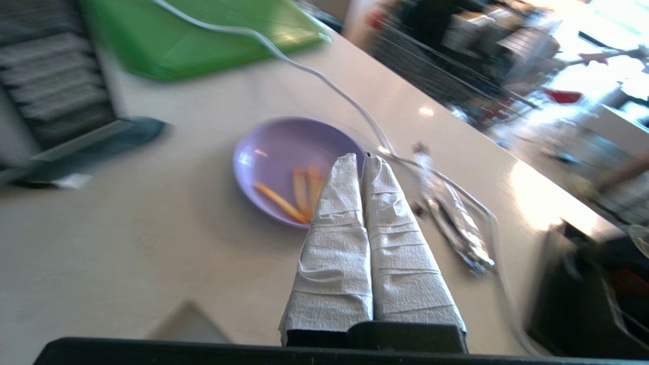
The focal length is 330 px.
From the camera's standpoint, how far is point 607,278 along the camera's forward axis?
45.1 cm

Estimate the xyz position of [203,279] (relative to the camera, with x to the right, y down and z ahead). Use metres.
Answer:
(-0.136, 0.109, 0.364)

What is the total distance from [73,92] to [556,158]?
102.66 inches

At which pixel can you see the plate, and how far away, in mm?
(288,168), 488 mm

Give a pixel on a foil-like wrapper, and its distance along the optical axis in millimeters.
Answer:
(451, 222), 508 millimeters

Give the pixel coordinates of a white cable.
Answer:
(325,81)

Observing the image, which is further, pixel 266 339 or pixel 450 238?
pixel 450 238

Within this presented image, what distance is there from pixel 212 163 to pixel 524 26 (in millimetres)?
1022

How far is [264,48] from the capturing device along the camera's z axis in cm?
61.7

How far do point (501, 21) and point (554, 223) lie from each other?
0.744 m

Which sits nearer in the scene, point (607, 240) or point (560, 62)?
point (607, 240)

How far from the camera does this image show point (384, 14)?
117.6 cm

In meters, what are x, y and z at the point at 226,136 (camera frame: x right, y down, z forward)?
(-0.148, -0.069, 0.492)

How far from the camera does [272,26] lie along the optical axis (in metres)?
0.664

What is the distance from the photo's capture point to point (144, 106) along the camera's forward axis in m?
0.483

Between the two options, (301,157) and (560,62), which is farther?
(560,62)

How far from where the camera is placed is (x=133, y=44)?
52.8 cm

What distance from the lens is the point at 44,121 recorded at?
1.032 ft

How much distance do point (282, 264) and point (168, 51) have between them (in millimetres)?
403

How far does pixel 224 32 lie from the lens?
1.997ft

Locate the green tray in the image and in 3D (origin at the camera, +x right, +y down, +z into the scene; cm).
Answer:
(203, 35), at (-22.0, -26.4, 58.8)
